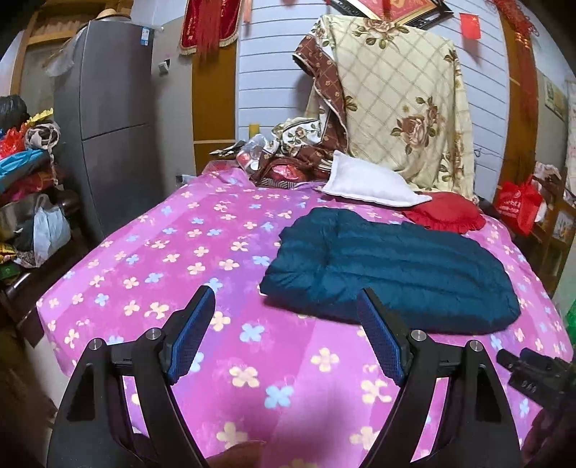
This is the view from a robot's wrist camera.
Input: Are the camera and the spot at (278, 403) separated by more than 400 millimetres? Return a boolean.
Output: False
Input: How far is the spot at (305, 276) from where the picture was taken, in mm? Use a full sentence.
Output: Measured from the camera, the spot at (305, 276) is 336 millimetres away.
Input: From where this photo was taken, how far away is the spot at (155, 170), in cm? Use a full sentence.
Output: Along the camera's viewing axis, the spot at (155, 170) is 129.5 centimetres out.
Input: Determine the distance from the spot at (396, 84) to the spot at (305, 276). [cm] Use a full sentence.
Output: The straight-line distance between the spot at (396, 84) and the spot at (305, 276) is 107.2 centimetres.
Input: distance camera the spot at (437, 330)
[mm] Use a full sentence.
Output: Along the camera's viewing axis, the spot at (437, 330) is 313 millimetres out.
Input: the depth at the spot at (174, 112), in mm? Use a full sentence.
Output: In this image, the depth of the spot at (174, 112) is roughly 1305 millimetres.
